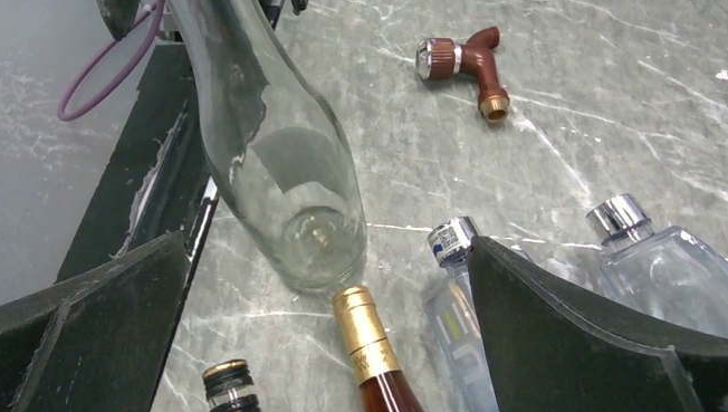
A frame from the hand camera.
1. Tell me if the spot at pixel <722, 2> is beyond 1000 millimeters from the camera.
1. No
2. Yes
1.
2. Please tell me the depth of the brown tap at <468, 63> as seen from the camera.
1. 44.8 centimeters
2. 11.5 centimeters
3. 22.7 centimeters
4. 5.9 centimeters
1.
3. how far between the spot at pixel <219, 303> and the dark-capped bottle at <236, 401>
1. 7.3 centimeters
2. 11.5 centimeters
2.
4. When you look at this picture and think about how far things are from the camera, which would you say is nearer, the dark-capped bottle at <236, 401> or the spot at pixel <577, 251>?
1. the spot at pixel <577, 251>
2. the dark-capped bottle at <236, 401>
2.
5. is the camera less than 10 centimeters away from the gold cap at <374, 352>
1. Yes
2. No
2.
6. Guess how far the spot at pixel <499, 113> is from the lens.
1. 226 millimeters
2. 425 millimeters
2.
